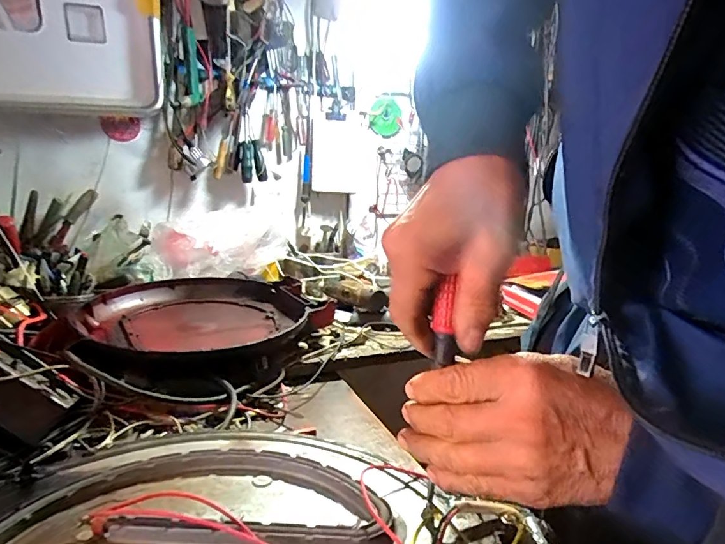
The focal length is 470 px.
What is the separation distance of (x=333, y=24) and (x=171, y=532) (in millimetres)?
1227

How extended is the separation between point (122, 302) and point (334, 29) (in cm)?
86.1

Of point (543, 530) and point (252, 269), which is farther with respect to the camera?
point (252, 269)

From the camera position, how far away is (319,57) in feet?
3.958

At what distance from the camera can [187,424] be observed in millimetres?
559

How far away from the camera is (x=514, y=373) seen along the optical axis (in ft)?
0.843

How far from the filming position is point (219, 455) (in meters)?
0.361

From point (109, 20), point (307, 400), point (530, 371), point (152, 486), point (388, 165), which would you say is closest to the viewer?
point (530, 371)

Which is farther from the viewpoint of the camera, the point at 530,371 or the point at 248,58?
the point at 248,58

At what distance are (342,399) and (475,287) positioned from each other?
474 millimetres

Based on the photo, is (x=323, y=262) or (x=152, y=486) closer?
(x=152, y=486)

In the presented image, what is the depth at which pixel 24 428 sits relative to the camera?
51.1 centimetres

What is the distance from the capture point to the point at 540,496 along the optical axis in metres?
0.252

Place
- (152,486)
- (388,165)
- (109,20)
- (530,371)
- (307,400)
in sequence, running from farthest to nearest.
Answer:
(388,165) > (109,20) > (307,400) > (152,486) > (530,371)

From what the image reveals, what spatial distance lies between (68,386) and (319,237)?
78.4 cm

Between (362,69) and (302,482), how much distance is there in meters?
1.176

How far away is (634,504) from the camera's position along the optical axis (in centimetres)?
24.9

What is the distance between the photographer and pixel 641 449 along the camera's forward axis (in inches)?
9.78

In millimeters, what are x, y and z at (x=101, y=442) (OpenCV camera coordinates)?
(-289, 189, 527)

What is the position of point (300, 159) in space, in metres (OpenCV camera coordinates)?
(-0.160, -0.293, 1.236)

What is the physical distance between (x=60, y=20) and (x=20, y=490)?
892 mm

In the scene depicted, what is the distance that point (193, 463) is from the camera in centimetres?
35.2

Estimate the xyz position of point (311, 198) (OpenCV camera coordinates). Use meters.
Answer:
(-0.135, -0.192, 1.245)
